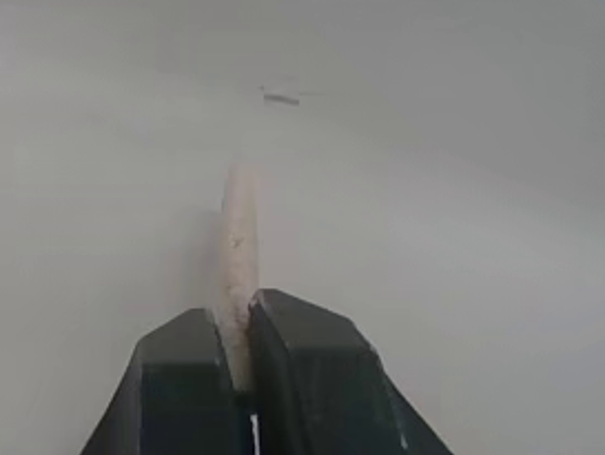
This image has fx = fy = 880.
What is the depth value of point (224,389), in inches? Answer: 2.9
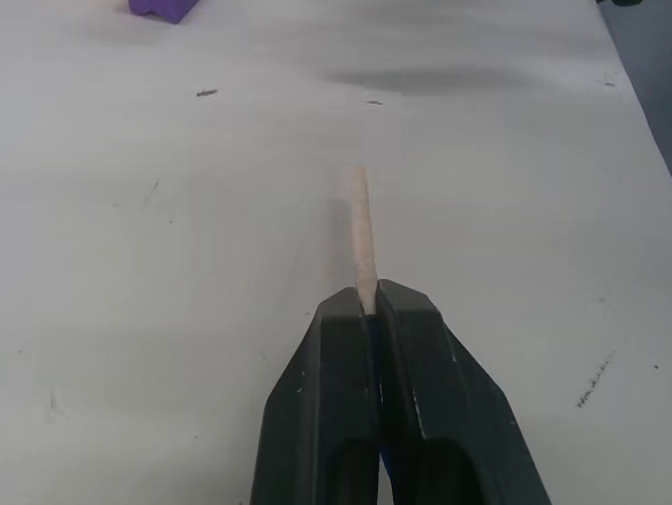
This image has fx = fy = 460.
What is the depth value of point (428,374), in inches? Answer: 2.5
